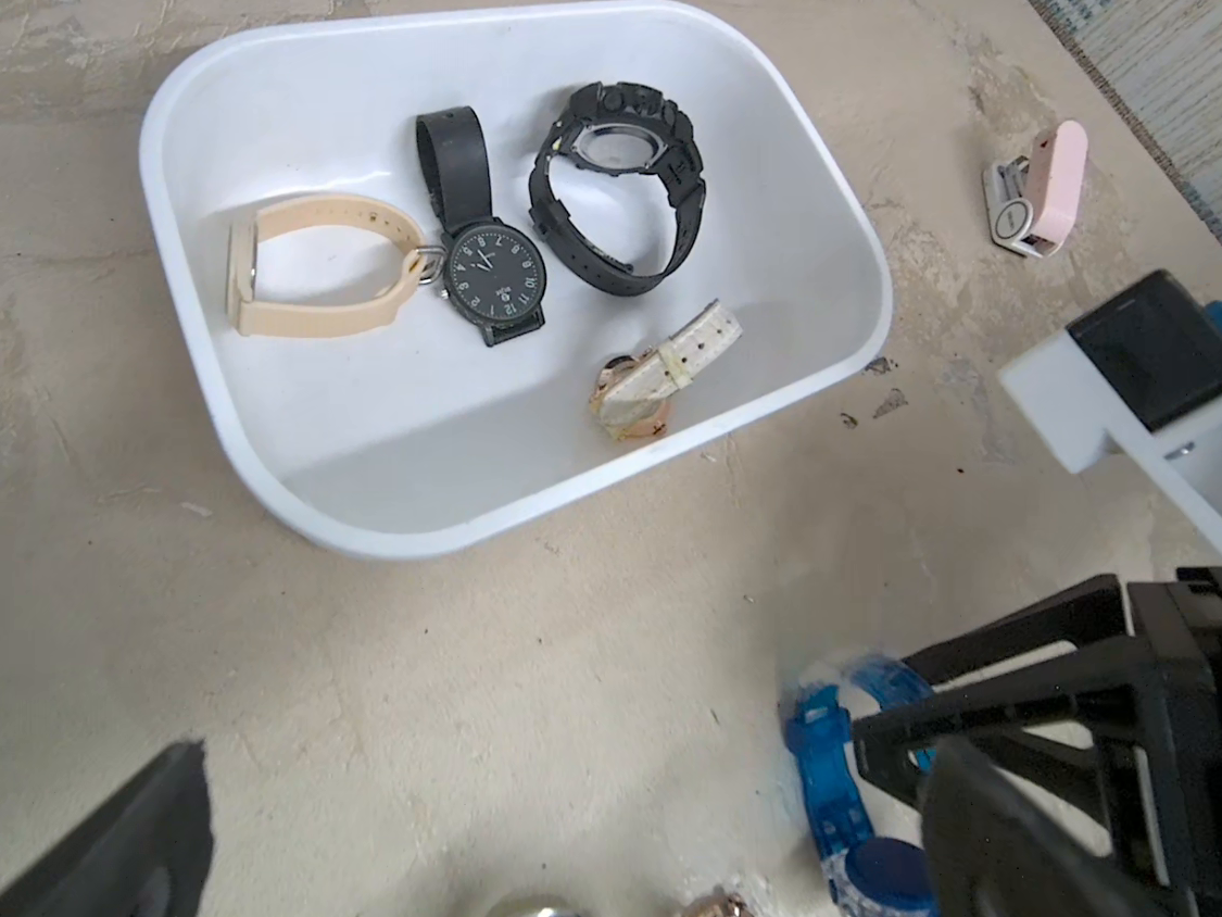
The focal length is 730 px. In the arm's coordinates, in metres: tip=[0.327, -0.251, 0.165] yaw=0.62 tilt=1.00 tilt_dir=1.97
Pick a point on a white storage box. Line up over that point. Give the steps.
White storage box: pixel (406, 439)
Going straight down, the gripper lands at: (413, 778)
Error right in the image ≈ -0.013 m
Error up in the image ≈ 0.098 m
Image right, in the arm's axes = (cos(yaw), sin(yaw)) = (cos(0.62), sin(0.62)) = (0.814, 0.581)
Image up, in the arm's axes = (-sin(yaw), cos(yaw)) = (-0.581, 0.814)
Move = error right × image right + error up × image up = -0.013 × (0.814, 0.581) + 0.098 × (-0.581, 0.814) = (-0.068, 0.072) m
New position = tip + move = (0.327, -0.251) + (-0.068, 0.072) = (0.259, -0.179) m
Length of the move = √((-0.068)² + 0.072²) = 0.099 m
Lined up already (within 0.02 m)? 0.099 ≥ 0.02, so no
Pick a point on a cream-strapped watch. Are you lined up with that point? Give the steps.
Cream-strapped watch: pixel (254, 316)
Going straight down, the gripper lands at: (413, 778)
Error right in the image ≈ -0.065 m
Error up in the image ≈ 0.119 m
Image right, in the arm's axes = (cos(yaw), sin(yaw)) = (cos(0.62), sin(0.62)) = (0.814, 0.581)
Image up, in the arm's axes = (-sin(yaw), cos(yaw)) = (-0.581, 0.814)
Move = error right × image right + error up × image up = -0.065 × (0.814, 0.581) + 0.119 × (-0.581, 0.814) = (-0.122, 0.059) m
New position = tip + move = (0.327, -0.251) + (-0.122, 0.059) = (0.205, -0.192) m
Length of the move = √((-0.122)² + 0.059²) = 0.136 m
Lined up (within 0.02 m)? 0.136 ≥ 0.02, so no
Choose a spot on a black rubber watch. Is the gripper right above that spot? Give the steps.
Black rubber watch: pixel (493, 272)
Going straight down, the gripper lands at: (413, 778)
Error right in the image ≈ 0.013 m
Error up in the image ≈ 0.163 m
Image right, in the arm's axes = (cos(yaw), sin(yaw)) = (cos(0.62), sin(0.62)) = (0.814, 0.581)
Image up, in the arm's axes = (-sin(yaw), cos(yaw)) = (-0.581, 0.814)
Move = error right × image right + error up × image up = 0.013 × (0.814, 0.581) + 0.163 × (-0.581, 0.814) = (-0.084, 0.140) m
New position = tip + move = (0.327, -0.251) + (-0.084, 0.140) = (0.243, -0.111) m
Length of the move = √((-0.084)² + 0.140²) = 0.163 m
Lined up (within 0.02 m)? 0.163 ≥ 0.02, so no
